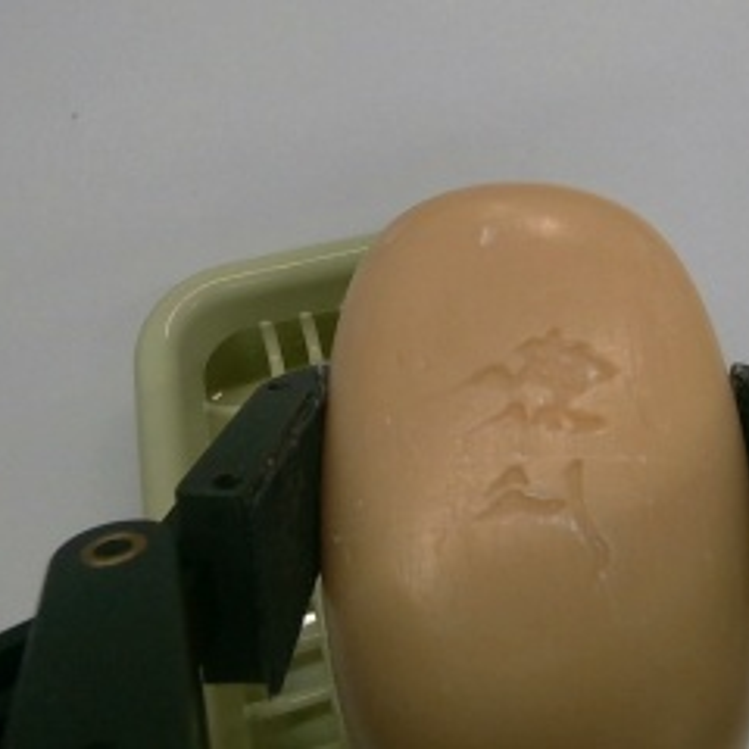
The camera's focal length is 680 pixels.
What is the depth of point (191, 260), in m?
0.179
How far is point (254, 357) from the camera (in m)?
0.154
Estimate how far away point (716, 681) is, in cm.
7.4
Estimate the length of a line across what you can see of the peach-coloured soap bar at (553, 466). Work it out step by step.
Actual size ≈ 5.2 cm
Edge pixels: (326, 466), (744, 466)
Size in pixels = 744 - 326 = 418 px
